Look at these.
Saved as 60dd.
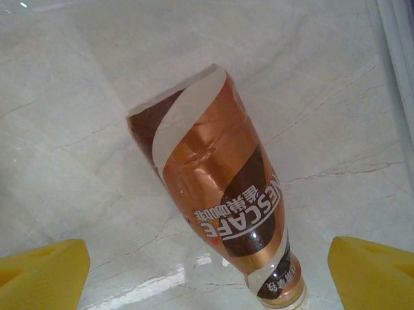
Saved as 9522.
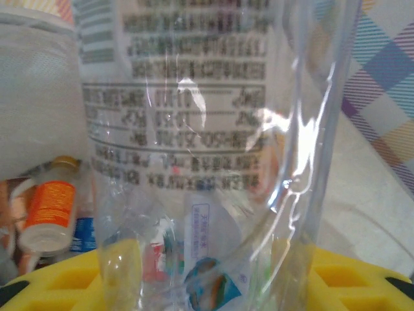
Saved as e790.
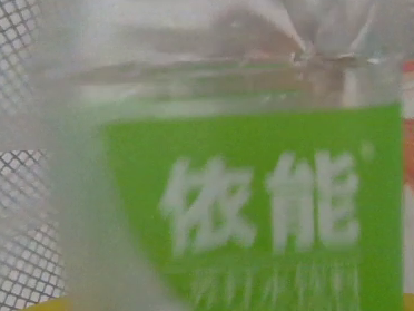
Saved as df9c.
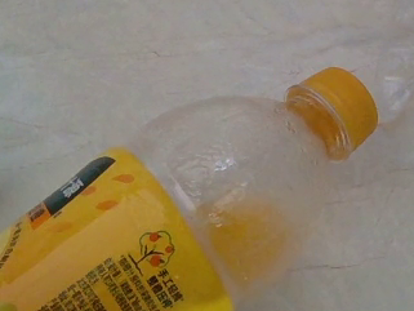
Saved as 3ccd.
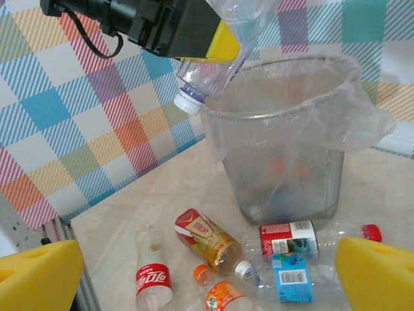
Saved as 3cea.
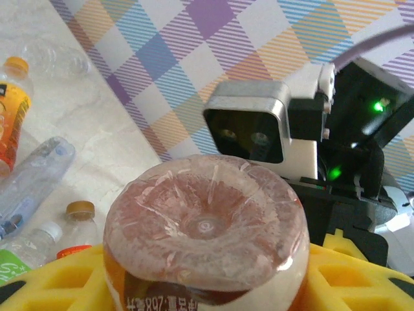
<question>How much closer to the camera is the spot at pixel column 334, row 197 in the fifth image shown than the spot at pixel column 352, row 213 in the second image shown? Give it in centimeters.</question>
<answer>8.3 cm</answer>
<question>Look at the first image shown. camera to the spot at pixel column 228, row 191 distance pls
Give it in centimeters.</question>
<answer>~11.6 cm</answer>
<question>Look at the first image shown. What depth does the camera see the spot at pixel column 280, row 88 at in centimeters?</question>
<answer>~17.1 cm</answer>
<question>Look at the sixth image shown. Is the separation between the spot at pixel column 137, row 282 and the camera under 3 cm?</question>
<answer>Nope</answer>
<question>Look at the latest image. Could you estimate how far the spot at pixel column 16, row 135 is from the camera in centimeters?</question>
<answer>~33.5 cm</answer>
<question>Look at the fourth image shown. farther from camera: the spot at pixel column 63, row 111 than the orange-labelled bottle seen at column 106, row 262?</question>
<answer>Yep</answer>
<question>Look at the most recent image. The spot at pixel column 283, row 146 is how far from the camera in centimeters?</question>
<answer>~13.2 cm</answer>
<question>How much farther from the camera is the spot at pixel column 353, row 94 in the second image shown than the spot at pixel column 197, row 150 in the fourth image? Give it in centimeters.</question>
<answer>56.2 cm</answer>
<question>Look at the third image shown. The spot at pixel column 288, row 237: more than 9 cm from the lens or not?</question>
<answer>Nope</answer>
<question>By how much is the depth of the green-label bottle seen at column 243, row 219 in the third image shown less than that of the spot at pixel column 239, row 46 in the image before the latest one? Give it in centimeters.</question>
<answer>17.9 cm</answer>
